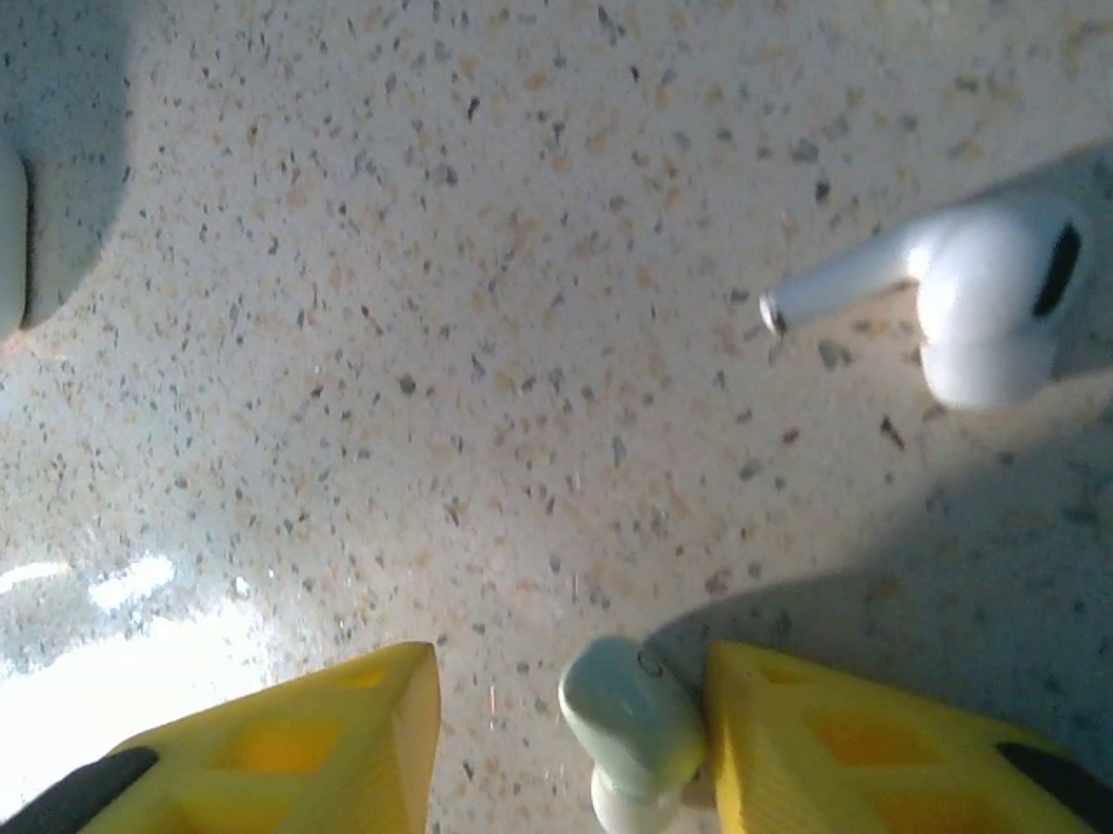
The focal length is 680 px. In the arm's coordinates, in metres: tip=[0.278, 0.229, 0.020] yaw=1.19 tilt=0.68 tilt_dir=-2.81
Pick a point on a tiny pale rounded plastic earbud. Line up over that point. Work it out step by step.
Tiny pale rounded plastic earbud: at (628, 711)
Going straight down, the gripper lands at: (569, 676)
Gap right in the picture ≈ 0.009 m
Gap up in the picture ≈ -0.003 m
Picture right, in the arm's axes = (cos(yaw), sin(yaw)) = (cos(1.19), sin(1.19)) = (0.372, 0.928)
Picture up, in the arm's axes = (-sin(yaw), cos(yaw)) = (-0.928, 0.372)
Move = gap right × picture right + gap up × picture up = 0.009 × (0.372, 0.928) + (-0.003) × (-0.928, 0.372) = (0.006, 0.007) m
Goal = tip + move = (0.278, 0.229) + (0.006, 0.007) = (0.284, 0.236) m
Distance to move = √(0.006² + 0.007²) = 0.009 m
Lined up to begin with (within 0.02 m)? 0.009 < 0.02, so yes
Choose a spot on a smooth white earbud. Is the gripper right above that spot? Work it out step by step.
Smooth white earbud: at (1002, 264)
Going straight down, the gripper lands at: (569, 676)
Gap right in the picture ≈ 0.051 m
Gap up in the picture ≈ 0.048 m
Picture right, in the arm's axes = (cos(yaw), sin(yaw)) = (cos(1.19), sin(1.19)) = (0.372, 0.928)
Picture up, in the arm's axes = (-sin(yaw), cos(yaw)) = (-0.928, 0.372)
Move = gap right × picture right + gap up × picture up = 0.051 × (0.372, 0.928) + 0.048 × (-0.928, 0.372) = (-0.026, 0.065) m
Goal = tip + move = (0.278, 0.229) + (-0.026, 0.065) = (0.252, 0.294) m
Distance to move = √((-0.026)² + 0.065²) = 0.070 m
Lined up (within 0.02 m)? 0.070 ≥ 0.02, so no
